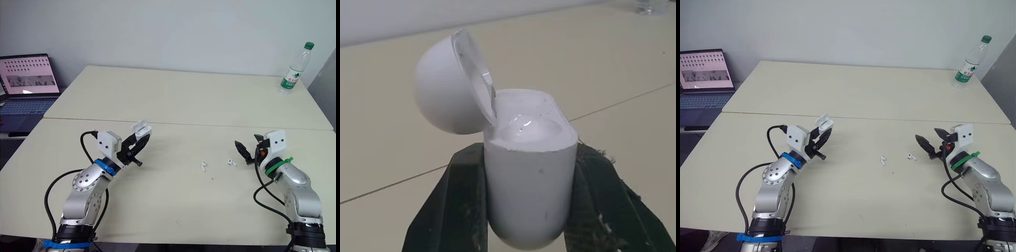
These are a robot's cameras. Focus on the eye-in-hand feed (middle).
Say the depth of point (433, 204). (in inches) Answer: 2.6 in.
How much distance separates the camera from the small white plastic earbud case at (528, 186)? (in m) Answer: 0.071 m.
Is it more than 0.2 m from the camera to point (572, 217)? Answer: No.
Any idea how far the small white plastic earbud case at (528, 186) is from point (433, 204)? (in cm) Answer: 2.0 cm.
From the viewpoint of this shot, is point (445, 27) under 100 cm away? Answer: Yes.
